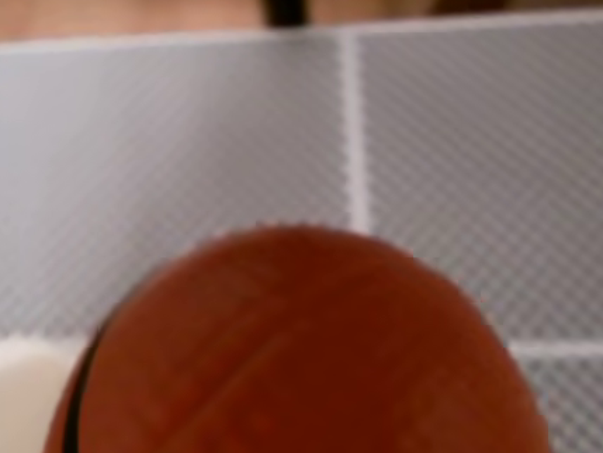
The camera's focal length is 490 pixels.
**Question:** Give the depth of the surface at (502, 106) relative to the camera. Answer in centimeters. Number only.
**Answer:** 31.9

**Question:** In this picture, how far from the camera is the surface at (48, 27) (centimeters)? Number only.
**Answer:** 89.5

**Question:** What's the straight distance from the surface at (533, 363) over to the surface at (329, 149) (centimeters)? Number only.
**Answer:** 17.2

**Question:** How long would a straight line from the surface at (544, 163) to the surface at (48, 27) be (centimeters)? Number only.
**Answer:** 92.8

**Question:** Distance from the surface at (146, 234) to the surface at (502, 106) (centimeters)? Number only.
**Answer:** 24.2

**Question:** In this picture, how far from the camera is the surface at (68, 249) (centimeters)? Number only.
**Answer:** 30.1

**Question:** Camera distance of the surface at (533, 363) (centimeters)? Number only.
**Answer:** 29.2

